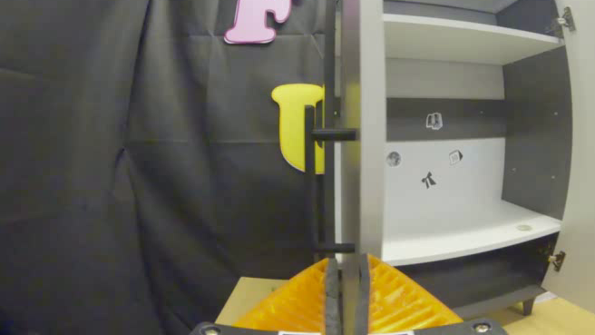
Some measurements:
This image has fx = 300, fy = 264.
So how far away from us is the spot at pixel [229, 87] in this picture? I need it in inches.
27 inches
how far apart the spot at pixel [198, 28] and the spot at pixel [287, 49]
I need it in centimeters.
27 centimeters
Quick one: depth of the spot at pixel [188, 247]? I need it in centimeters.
78 centimeters
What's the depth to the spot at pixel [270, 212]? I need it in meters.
0.74 meters
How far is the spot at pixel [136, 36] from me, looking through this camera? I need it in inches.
28 inches
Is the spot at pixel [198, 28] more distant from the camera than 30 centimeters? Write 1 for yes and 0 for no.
1
